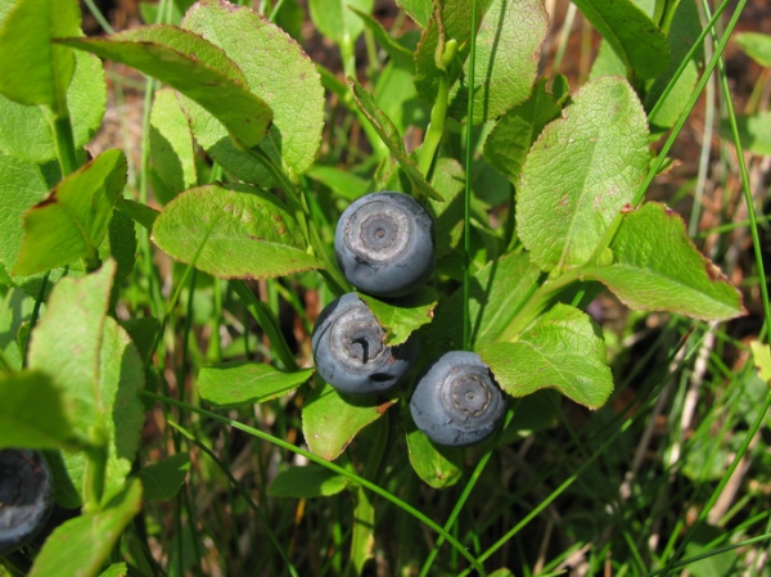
the depth at the oval green leaf near (190, 73)?
A) 9 cm B) 5 cm
Answer: A) 9 cm
What is the true 3D distance from the blueberry near (386, 244) to the oval green leaf near (190, 73)? Round it.
Answer: 2 cm
What's the depth to the plant stem near (303, 221)?
A) 10 cm B) 38 cm C) 20 cm D) 5 cm
Answer: A) 10 cm
camera to the ripe blue berry near (357, 350) distance pls
A) 3 cm B) 5 cm C) 1 cm D) 10 cm
Answer: D) 10 cm
